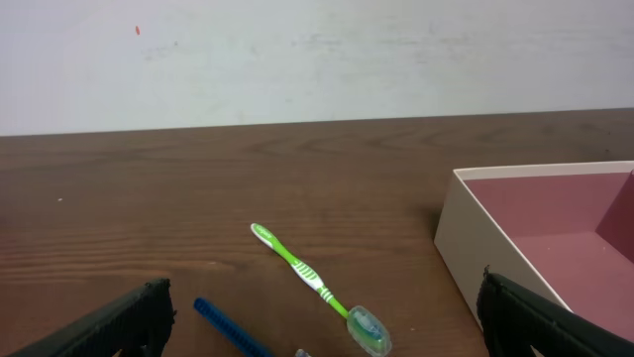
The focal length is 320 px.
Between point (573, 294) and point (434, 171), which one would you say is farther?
point (434, 171)

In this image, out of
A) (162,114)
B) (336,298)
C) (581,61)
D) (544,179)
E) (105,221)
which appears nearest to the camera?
(336,298)

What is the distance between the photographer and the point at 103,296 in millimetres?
286

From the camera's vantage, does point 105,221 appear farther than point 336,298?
Yes

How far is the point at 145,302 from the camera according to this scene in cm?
8.1

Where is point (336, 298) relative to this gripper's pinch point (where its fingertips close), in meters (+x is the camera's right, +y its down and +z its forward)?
(0.016, 0.072, 0.190)

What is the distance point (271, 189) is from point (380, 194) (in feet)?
0.467

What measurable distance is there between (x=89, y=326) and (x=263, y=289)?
0.239 meters

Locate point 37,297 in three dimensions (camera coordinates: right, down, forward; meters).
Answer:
(-0.251, 0.106, 0.283)

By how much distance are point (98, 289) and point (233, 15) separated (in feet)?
1.366

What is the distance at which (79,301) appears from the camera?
0.921 ft

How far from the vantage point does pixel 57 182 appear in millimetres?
436

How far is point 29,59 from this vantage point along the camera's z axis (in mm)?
496

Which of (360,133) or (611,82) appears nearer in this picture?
(360,133)

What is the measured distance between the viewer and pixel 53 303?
0.279 meters

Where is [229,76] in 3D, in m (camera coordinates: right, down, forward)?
(-0.154, -0.175, 0.548)

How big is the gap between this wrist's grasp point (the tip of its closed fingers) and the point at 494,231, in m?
0.203

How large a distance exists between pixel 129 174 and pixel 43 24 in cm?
26.3

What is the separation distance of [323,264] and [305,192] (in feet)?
0.406

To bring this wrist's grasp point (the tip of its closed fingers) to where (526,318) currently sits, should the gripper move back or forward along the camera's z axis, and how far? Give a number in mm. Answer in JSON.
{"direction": "back", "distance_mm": 22}

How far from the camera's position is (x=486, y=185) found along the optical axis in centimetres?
30.2

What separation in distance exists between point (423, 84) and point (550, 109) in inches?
11.62

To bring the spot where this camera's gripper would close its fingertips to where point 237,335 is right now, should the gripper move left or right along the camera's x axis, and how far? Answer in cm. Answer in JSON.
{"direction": "left", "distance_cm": 6.2}

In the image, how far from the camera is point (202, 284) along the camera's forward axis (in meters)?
0.297

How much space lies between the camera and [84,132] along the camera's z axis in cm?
57.0

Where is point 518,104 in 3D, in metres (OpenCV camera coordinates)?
(0.404, -0.151, 0.646)

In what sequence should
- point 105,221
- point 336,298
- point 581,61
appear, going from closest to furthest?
1. point 336,298
2. point 105,221
3. point 581,61
